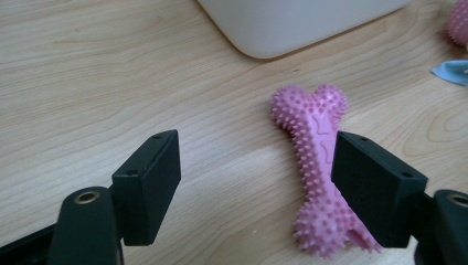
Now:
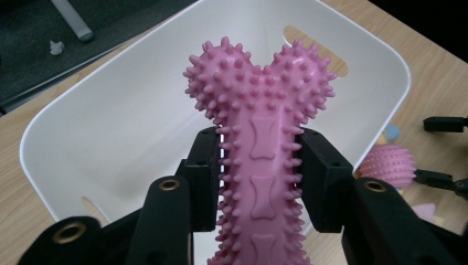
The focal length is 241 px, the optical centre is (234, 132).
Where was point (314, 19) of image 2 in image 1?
out of view
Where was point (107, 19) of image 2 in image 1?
out of view
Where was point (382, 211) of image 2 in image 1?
on the gripper
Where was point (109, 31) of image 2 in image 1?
out of view
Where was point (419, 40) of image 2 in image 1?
out of view
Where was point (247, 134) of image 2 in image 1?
moved
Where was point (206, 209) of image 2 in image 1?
on the gripper
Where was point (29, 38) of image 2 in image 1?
out of view
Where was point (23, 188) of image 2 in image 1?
out of view
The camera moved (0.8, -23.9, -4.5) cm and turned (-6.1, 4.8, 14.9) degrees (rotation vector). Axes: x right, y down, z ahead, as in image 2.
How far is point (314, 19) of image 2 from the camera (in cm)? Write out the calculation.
Same point in image 1: out of view, so can't triangulate
Depth by eye ≈ 22.8 cm
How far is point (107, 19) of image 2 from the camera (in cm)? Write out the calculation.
Same point in image 1: out of view, so can't triangulate
Depth by eye ≈ 125.3 cm
